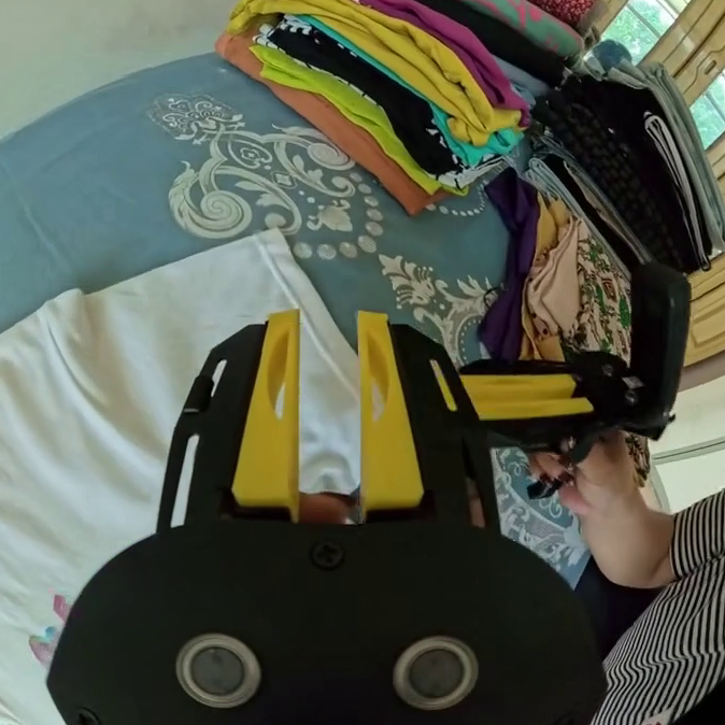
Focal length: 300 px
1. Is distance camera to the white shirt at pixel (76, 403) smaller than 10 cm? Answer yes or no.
No.
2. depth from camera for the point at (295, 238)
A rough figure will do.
30 cm.
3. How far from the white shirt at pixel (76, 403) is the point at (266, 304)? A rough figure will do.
19 cm.
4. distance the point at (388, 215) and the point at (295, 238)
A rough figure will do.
13 cm.
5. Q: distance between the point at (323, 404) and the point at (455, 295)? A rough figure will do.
22 cm.
